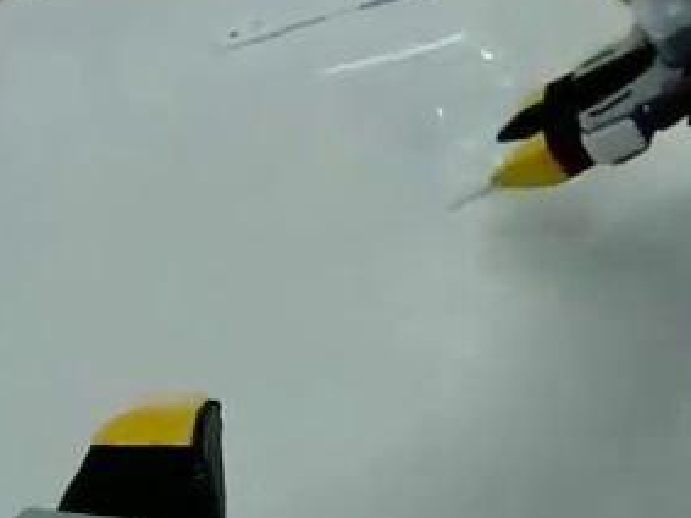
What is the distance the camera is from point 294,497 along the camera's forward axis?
0.218 meters

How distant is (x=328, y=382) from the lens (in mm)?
257

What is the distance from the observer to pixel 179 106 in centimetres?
43.9

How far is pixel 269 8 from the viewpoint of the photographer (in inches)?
22.72

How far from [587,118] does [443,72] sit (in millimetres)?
214

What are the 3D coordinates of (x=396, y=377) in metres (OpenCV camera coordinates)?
(0.024, 0.059, 0.254)

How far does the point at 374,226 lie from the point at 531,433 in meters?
0.159

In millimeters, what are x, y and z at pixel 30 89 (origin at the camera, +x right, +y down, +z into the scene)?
(-375, -169, 497)

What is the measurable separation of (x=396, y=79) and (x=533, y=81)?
0.125m

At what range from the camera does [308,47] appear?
1.615ft

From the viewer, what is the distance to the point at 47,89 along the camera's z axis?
1.613 feet

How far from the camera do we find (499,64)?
0.449 m

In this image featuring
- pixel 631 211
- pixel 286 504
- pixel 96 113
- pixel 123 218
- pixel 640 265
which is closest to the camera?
pixel 286 504

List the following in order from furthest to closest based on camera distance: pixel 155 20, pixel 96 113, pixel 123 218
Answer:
1. pixel 155 20
2. pixel 96 113
3. pixel 123 218

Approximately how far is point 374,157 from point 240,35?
272 mm

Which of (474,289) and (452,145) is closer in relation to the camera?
(474,289)

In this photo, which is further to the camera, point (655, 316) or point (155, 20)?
point (155, 20)

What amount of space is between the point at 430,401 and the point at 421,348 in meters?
0.031

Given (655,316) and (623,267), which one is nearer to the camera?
(655,316)

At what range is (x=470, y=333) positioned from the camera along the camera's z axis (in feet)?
0.875

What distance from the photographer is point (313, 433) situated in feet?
0.784

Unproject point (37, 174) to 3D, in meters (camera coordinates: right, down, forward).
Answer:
(-0.271, -0.057, 0.389)

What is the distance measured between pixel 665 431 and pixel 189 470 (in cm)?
22.5
